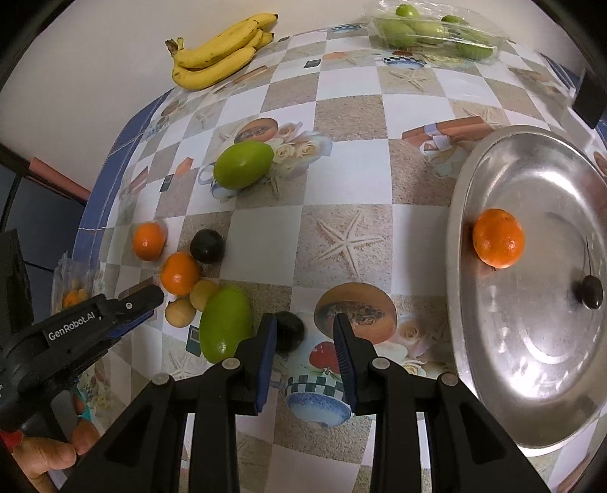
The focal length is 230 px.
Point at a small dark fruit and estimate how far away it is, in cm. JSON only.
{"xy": [207, 247], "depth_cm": 17.1}
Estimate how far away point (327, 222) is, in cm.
16.1
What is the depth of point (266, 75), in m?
0.240
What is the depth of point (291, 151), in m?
0.189
